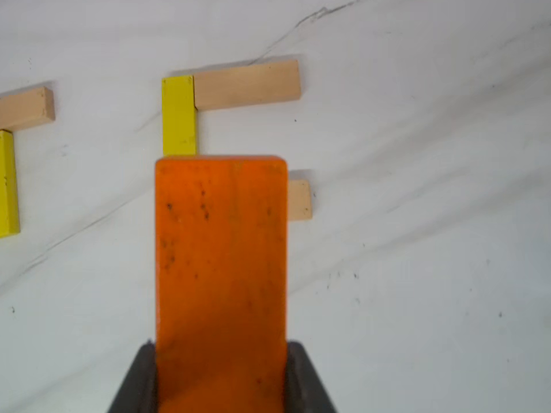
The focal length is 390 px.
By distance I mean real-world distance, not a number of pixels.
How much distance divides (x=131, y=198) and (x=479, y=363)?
286 millimetres

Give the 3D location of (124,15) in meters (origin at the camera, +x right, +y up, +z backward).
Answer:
(-0.145, 0.172, -0.336)

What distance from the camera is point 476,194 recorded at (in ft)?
1.06

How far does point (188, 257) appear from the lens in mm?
82

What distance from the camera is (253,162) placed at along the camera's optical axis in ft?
0.27

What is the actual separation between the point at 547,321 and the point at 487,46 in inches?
7.73

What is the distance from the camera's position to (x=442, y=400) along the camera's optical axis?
31.3 cm

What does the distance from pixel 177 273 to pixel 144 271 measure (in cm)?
25.5

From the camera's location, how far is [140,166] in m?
0.33

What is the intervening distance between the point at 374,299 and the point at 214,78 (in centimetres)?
20.7

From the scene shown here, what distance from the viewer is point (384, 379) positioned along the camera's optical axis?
0.31 metres

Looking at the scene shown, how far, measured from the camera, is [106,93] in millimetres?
330

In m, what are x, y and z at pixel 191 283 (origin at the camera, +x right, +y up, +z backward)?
(-0.019, -0.015, -0.083)

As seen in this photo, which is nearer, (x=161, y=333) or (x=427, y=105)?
(x=161, y=333)

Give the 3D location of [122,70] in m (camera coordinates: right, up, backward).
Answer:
(-0.144, 0.118, -0.332)

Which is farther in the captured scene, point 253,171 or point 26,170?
point 26,170

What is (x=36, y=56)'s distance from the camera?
1.093 ft

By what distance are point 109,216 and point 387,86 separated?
25.7 centimetres

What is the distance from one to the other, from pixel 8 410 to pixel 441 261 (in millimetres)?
361

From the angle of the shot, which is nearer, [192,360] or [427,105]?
[192,360]

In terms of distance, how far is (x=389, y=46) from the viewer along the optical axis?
0.33m
